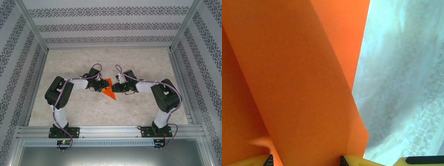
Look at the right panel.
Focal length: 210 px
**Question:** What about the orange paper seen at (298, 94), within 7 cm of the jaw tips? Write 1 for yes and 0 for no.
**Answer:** 1

